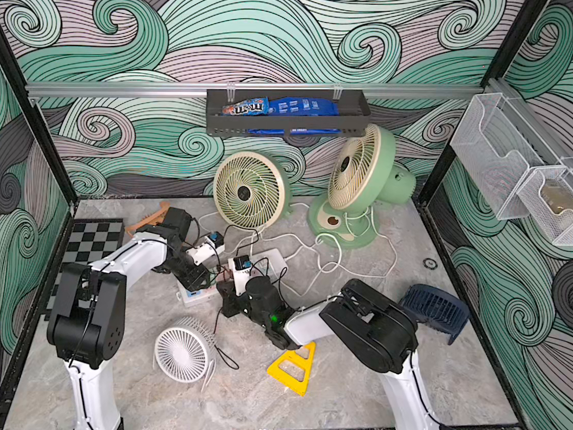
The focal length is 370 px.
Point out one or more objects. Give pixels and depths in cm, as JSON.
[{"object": "white cable pedestal fan", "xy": [345, 218], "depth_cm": 110.4}, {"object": "dark blue small fan", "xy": [444, 312], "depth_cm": 83.0}, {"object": "small white desk fan", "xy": [182, 350], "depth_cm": 79.9}, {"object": "large green pedestal fan", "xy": [365, 176], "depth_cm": 87.6}, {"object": "black cable white fan", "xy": [184, 352], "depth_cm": 79.7}, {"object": "cream green round fan", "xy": [252, 190], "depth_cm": 105.2}]
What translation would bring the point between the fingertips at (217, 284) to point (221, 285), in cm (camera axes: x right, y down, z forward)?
1.0, -0.1, -2.5
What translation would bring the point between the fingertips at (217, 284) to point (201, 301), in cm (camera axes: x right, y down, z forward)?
-4.1, 4.5, -0.5
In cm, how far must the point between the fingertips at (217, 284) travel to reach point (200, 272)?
12.7
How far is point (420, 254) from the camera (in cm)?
109.5
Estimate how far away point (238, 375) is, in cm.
86.5
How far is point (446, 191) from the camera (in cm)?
115.9
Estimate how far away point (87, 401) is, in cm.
58.2
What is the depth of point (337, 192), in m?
0.98
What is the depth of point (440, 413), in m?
0.81
